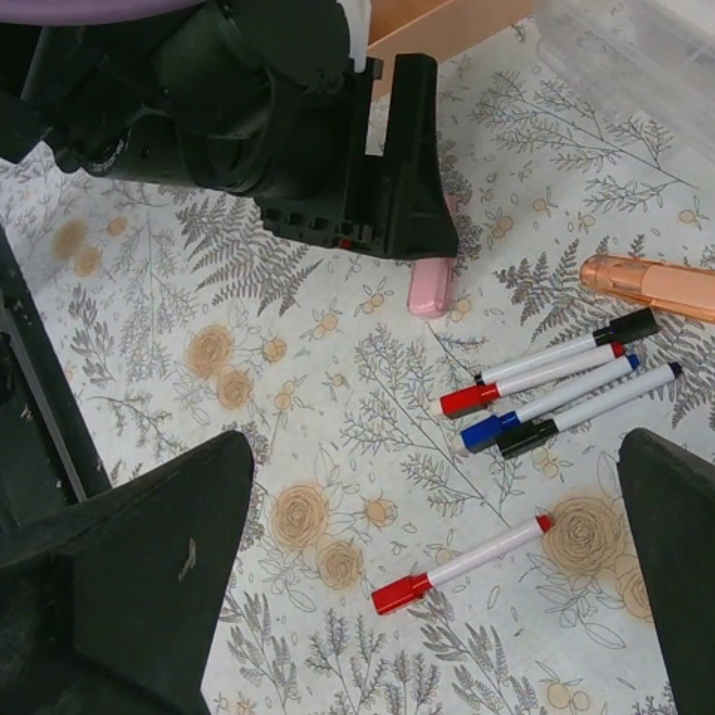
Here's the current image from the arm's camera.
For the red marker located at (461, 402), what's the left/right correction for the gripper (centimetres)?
right 1.4cm
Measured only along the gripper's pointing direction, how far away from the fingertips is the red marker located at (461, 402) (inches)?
about 5.4in
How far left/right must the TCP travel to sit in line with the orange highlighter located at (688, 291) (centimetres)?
right 13.3cm
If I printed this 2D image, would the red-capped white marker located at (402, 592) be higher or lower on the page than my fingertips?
lower
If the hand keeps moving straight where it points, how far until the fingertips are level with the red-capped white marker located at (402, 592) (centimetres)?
about 4.6cm
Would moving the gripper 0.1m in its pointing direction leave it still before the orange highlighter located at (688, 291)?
yes
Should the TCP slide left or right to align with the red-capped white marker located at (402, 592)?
left
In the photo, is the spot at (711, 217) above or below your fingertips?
above
